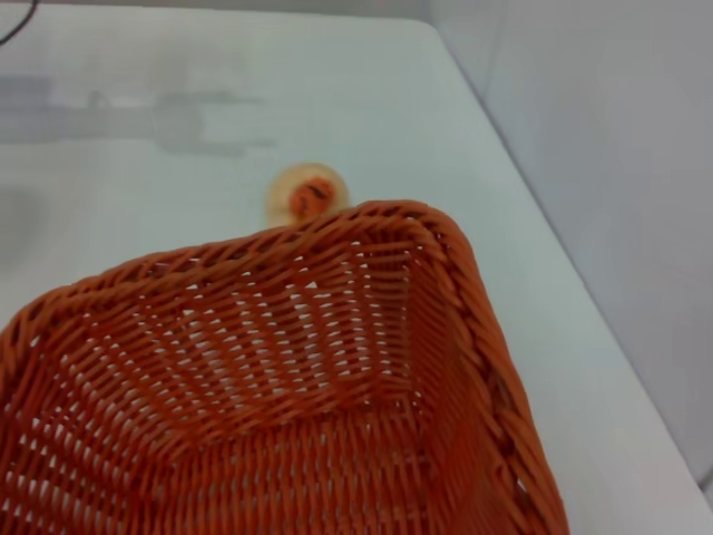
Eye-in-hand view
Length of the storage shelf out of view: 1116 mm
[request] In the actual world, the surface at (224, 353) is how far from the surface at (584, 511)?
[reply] ~19.6 cm.
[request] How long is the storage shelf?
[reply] The storage shelf is 1116 mm long.
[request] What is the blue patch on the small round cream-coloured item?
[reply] The patch is orange, not blue.
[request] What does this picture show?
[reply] It shows a close view into an empty reddish-brown woven basket on a whitish surface, with a small round cream and orange item beyond it and a pale panel to the right.
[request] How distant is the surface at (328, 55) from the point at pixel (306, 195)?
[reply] ~30.0 cm.
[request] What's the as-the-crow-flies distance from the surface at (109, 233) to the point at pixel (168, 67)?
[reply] ~22.5 cm.
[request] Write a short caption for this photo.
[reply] An empty woven basket on a pale surface, with a small round object behind it.
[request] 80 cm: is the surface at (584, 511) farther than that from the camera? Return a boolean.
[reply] False
